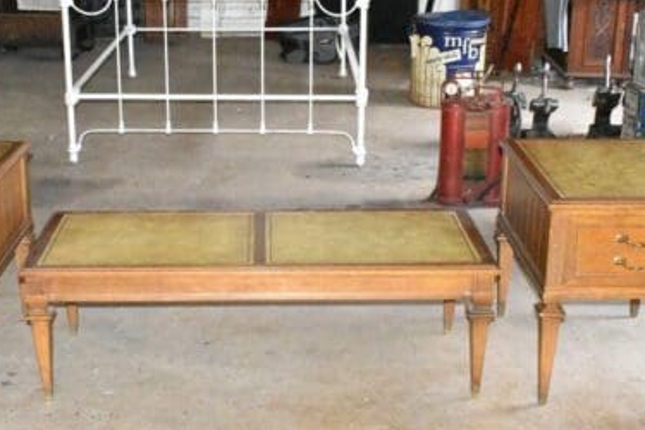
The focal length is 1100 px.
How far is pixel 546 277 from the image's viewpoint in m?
2.91

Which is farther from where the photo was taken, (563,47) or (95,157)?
(563,47)

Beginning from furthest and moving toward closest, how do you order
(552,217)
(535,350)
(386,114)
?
1. (386,114)
2. (535,350)
3. (552,217)

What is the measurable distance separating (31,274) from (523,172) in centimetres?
144

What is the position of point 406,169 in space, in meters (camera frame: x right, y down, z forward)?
(0.42, -0.23, 5.46)

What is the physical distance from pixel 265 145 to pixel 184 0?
12.5ft

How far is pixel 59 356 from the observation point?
11.0ft

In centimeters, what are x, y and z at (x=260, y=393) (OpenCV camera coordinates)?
(-18, 51, 315)

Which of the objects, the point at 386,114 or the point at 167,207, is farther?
the point at 386,114

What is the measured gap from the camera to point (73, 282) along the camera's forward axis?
113 inches

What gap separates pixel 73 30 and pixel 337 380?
19.2 ft

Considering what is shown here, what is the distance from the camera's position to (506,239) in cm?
347

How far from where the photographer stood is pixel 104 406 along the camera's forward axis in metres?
3.05

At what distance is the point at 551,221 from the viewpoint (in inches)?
113

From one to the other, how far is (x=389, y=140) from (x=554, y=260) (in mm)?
3170

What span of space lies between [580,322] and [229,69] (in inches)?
184

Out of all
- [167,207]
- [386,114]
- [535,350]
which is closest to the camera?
[535,350]

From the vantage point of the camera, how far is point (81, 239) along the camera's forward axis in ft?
10.0

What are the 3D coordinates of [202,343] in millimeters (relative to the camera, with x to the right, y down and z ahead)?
(-384, 409, 3484)

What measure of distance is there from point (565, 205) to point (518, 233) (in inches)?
19.7

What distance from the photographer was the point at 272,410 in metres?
3.05

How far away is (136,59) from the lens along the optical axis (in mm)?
8204

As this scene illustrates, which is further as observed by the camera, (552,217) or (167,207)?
(167,207)
